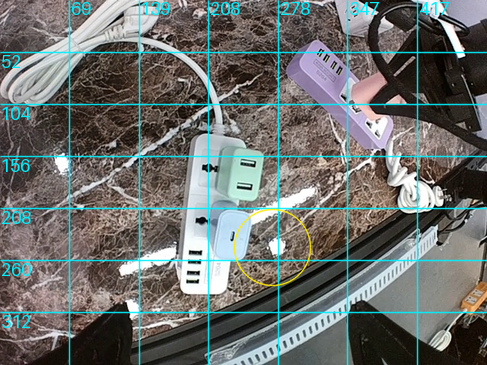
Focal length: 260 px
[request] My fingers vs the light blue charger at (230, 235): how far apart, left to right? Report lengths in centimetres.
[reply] 0.9cm to the left
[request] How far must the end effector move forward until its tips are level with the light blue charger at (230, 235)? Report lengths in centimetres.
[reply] ~10.7cm
